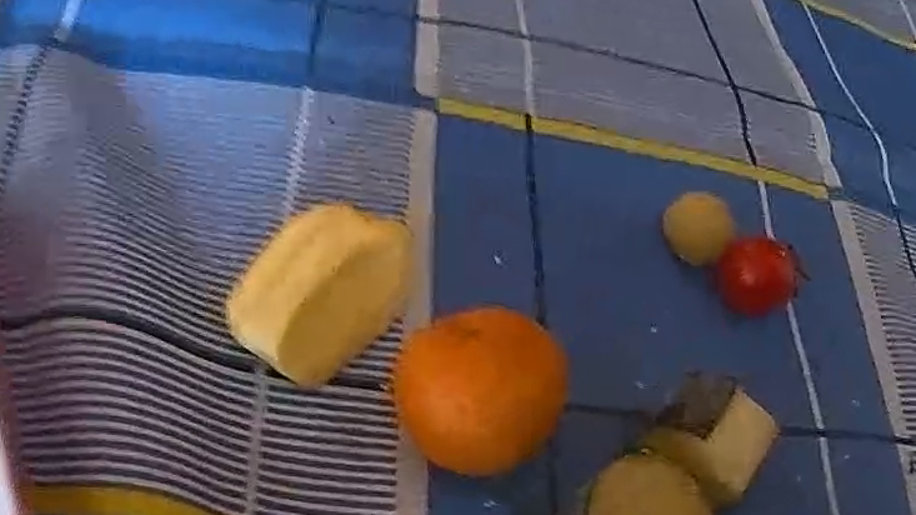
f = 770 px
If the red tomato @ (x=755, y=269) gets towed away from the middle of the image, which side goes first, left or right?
Right

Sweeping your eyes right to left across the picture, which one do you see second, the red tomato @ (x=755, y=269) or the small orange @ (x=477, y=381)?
The small orange

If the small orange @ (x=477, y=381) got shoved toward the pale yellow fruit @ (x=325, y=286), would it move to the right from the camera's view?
No

